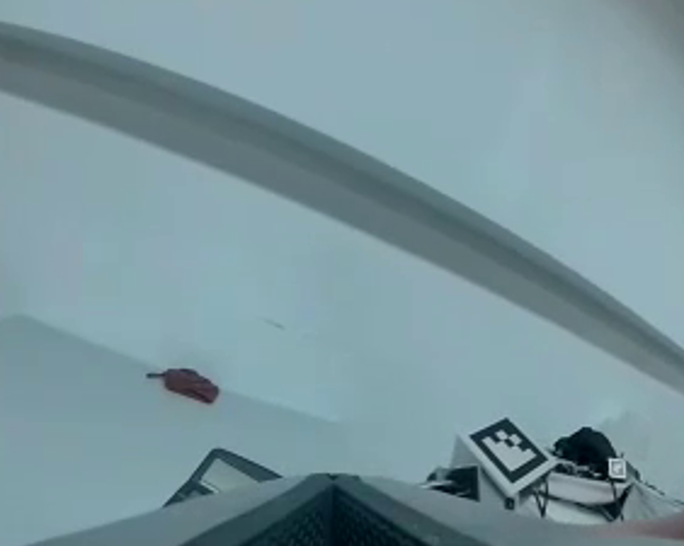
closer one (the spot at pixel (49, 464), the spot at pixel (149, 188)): The spot at pixel (49, 464)
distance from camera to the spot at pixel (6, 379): 50.1 centimeters
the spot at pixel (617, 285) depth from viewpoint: 103.8 centimeters
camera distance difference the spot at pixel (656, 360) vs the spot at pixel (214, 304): 32.3 centimeters
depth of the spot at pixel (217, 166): 83.5 centimeters
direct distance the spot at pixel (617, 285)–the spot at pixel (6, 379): 160.2 centimeters
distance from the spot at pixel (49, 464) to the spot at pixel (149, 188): 63.6 centimeters
